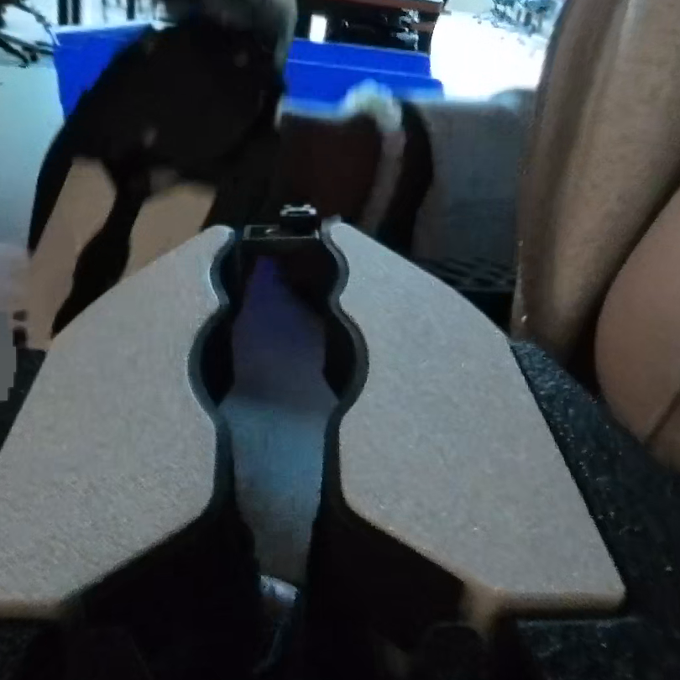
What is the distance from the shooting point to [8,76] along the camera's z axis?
77.0cm

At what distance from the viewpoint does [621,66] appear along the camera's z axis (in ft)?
0.786

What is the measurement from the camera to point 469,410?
0.285ft

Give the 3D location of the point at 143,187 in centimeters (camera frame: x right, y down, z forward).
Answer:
(-7.6, -5.9, 24.9)

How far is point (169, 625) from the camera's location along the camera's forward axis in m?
0.074

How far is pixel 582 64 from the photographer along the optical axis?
0.253 m

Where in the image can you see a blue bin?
(352, 75)

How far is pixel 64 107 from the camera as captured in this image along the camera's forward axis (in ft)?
1.527

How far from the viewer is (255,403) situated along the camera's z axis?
29.8 centimetres

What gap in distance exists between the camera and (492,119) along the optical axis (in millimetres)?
326
